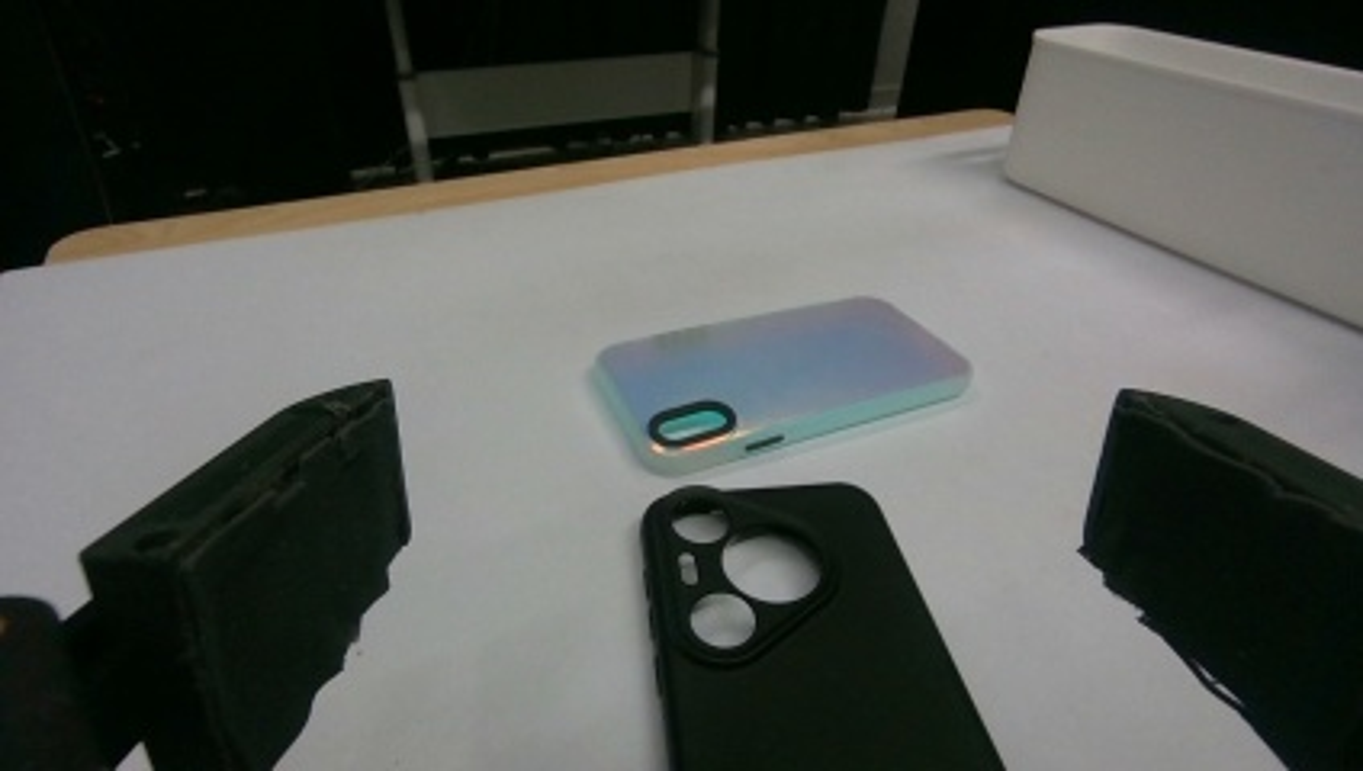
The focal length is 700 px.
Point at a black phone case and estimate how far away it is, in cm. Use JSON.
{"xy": [834, 695], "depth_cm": 17.1}
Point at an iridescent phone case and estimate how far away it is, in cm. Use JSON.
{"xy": [724, 390], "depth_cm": 26.9}
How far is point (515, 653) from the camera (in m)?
0.188
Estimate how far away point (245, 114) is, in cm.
155.2
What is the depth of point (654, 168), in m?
0.543
